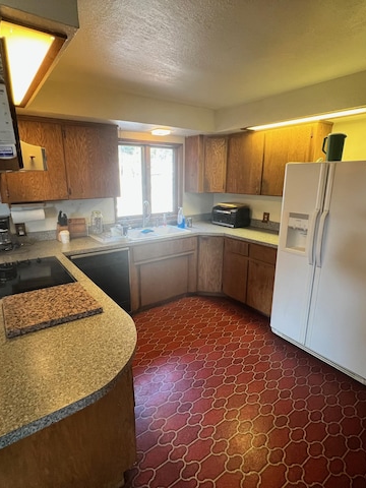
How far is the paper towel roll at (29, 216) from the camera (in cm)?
247.4
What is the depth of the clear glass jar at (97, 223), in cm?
296.1
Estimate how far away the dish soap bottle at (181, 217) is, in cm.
348.4
